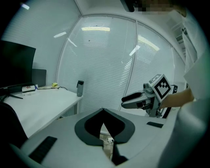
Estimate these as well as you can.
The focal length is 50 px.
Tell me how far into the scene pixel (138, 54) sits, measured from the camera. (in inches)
Roughly 22.3 inches.

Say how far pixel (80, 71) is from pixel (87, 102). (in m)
Roughly 0.471 meters.

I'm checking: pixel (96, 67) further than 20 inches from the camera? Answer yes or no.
Yes.

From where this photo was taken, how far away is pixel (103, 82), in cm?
Roughly 65.1 centimeters.

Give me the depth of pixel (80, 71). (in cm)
Roughly 65.9 centimeters.

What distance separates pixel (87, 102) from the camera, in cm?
Roughly 70.4 centimeters.

